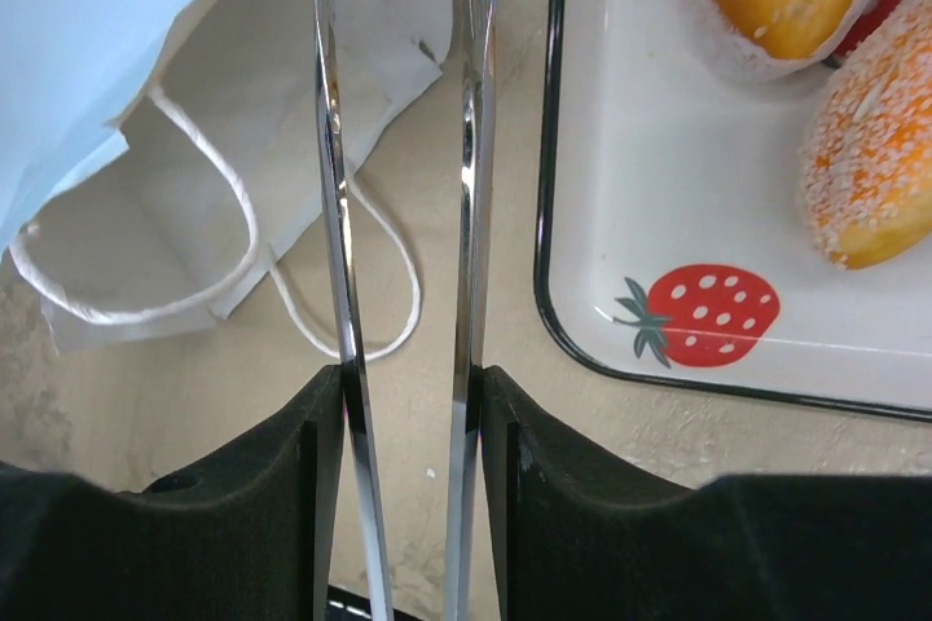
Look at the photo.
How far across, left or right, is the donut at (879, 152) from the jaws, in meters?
0.139 m to the right, roughly.
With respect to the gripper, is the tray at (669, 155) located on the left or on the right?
My answer: right.
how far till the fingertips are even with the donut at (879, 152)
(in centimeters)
I'd say 6.0 cm.
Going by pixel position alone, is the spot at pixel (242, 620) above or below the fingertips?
In the image, the spot at pixel (242, 620) is below the fingertips.
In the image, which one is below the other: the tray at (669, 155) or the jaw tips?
In the image, the jaw tips are below the tray at (669, 155).
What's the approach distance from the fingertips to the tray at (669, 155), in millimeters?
123 mm from the fingertips.
